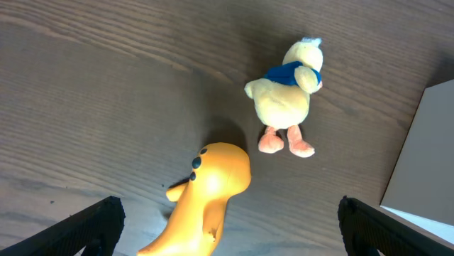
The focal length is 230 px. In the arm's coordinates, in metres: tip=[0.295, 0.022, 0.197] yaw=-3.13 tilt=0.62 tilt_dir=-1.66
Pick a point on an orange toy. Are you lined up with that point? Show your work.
Orange toy: pixel (220, 178)
Spot straight below the gripper: (217, 183)
Offset right in the picture ≈ 0.003 m
Offset up in the picture ≈ 0.005 m
Picture right, in the arm's axes = (cos(yaw), sin(yaw)) = (cos(-3.13), sin(-3.13)) = (-1.000, -0.012)
Picture up, in the arm's axes = (-sin(yaw), cos(yaw)) = (0.012, -1.000)
Move = offset right × picture right + offset up × picture up = 0.003 × (-1.000, -0.012) + 0.005 × (0.012, -1.000) = (-0.003, -0.005) m
Target = tip + move = (0.295, 0.022) + (-0.003, -0.005) = (0.292, 0.017) m
Length of the move = √((-0.003)² + (-0.005)²) = 0.006 m
Lined up (within 0.02 m)? 0.006 < 0.02, so yes
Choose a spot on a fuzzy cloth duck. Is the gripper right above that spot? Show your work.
Fuzzy cloth duck: pixel (279, 92)
Spot straight below the gripper: (217, 183)
Offset right in the picture ≈ 0.068 m
Offset up in the picture ≈ 0.098 m
Picture right, in the arm's axes = (cos(yaw), sin(yaw)) = (cos(-3.13), sin(-3.13)) = (-1.000, -0.012)
Picture up, in the arm's axes = (-sin(yaw), cos(yaw)) = (0.012, -1.000)
Move = offset right × picture right + offset up × picture up = 0.068 × (-1.000, -0.012) + 0.098 × (0.012, -1.000) = (-0.067, -0.099) m
Target = tip + move = (0.295, 0.022) + (-0.067, -0.099) = (0.228, -0.077) m
Length of the move = √((-0.067)² + (-0.099)²) = 0.120 m
Lined up (within 0.02 m)? 0.120 ≥ 0.02, so no
